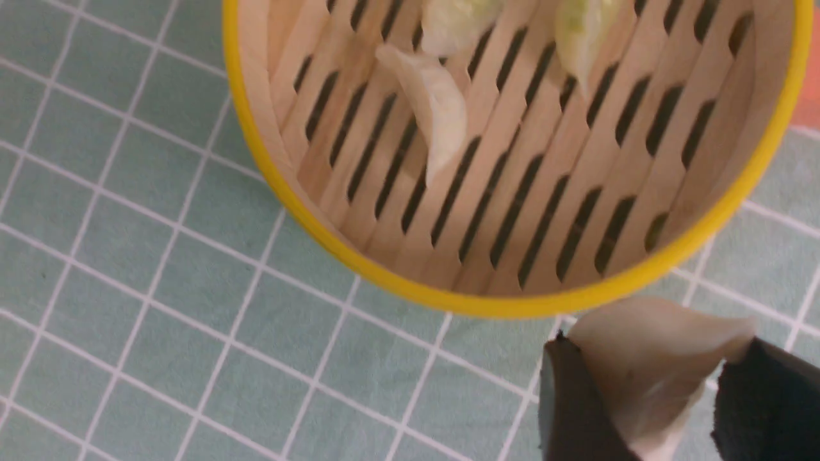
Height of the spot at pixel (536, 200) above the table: 3 centimetres.
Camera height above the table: 28 centimetres.
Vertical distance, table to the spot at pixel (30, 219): 0 centimetres.
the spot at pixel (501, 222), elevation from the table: 3 centimetres.
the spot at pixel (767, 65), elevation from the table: 5 centimetres.
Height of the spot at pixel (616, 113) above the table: 3 centimetres.
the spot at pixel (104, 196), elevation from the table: 0 centimetres.
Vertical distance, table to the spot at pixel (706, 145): 3 centimetres.
